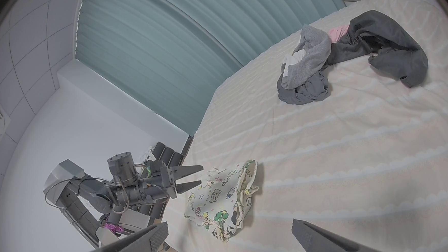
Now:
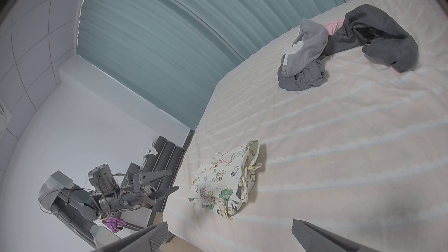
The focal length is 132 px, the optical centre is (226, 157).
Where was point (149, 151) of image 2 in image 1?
[147, 157]
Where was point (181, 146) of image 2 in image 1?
[180, 152]
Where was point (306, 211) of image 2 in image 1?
hidden
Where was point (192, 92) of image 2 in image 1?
[191, 98]
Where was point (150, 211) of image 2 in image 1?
[149, 217]
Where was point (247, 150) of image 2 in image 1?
[244, 172]
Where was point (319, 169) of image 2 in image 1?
[319, 198]
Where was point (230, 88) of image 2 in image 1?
[228, 96]
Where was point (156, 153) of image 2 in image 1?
[154, 159]
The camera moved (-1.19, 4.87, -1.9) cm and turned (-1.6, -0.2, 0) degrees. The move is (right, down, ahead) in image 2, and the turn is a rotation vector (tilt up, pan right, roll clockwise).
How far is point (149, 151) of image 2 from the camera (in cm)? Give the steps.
Match in image 1: (147, 157)
Lens distortion: too large to triangulate
Estimated depth ~ 204.3 cm
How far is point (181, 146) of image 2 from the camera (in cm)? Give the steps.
Match in image 1: (180, 152)
Lens distortion: small
Without the rotation = (180, 152) rotated by (1.6, 0.2, 0) degrees = (180, 148)
Disparity in y = 148 - 146 = 2 px, too small to triangulate
Estimated depth ~ 244.5 cm
